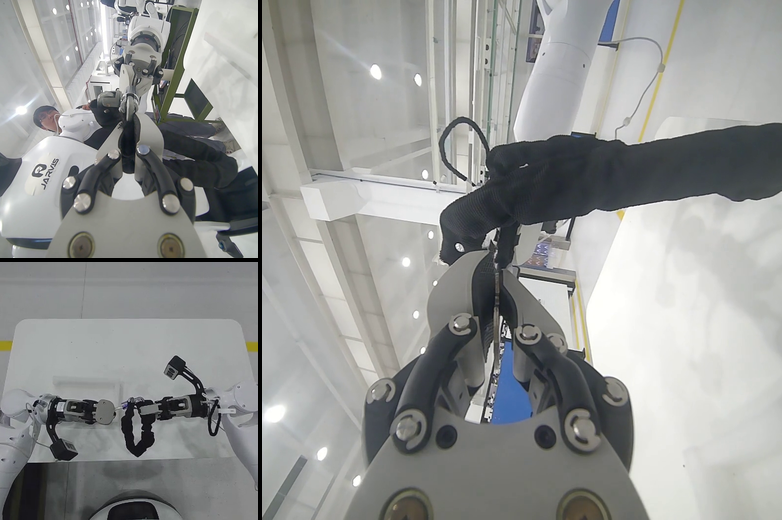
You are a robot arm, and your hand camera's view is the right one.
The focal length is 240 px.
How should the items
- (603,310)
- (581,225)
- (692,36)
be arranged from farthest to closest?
(581,225) → (692,36) → (603,310)

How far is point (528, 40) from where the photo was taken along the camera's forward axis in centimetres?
503.8

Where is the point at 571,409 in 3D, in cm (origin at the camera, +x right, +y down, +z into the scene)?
(1.4, 4.2, 6.5)

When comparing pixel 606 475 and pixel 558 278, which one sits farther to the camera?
pixel 558 278

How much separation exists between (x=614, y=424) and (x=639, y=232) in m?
0.56

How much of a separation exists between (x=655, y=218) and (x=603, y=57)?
477.4cm

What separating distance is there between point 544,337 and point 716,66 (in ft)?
7.60

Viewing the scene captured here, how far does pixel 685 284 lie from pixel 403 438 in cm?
41.9

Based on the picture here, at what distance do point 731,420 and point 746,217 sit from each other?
22.3cm

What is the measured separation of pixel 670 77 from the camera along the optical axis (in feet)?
6.96

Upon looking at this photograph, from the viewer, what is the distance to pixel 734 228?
298 mm

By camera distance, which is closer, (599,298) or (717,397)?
(717,397)

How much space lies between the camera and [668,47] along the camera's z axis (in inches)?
86.99

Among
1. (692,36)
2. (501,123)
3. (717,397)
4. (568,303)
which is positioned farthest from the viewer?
(501,123)

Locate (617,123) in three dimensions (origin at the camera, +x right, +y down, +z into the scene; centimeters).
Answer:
(128.2, -184.2, 330.9)

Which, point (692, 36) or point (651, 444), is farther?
point (692, 36)

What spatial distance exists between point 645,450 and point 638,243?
392mm

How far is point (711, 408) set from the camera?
10.50 inches

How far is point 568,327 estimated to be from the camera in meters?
3.49

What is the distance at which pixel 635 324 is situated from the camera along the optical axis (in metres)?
0.49

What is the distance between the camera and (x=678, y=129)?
0.46 m

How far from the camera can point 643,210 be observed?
0.56 metres

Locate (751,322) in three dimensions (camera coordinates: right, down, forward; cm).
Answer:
(23.8, 6.4, 24.8)
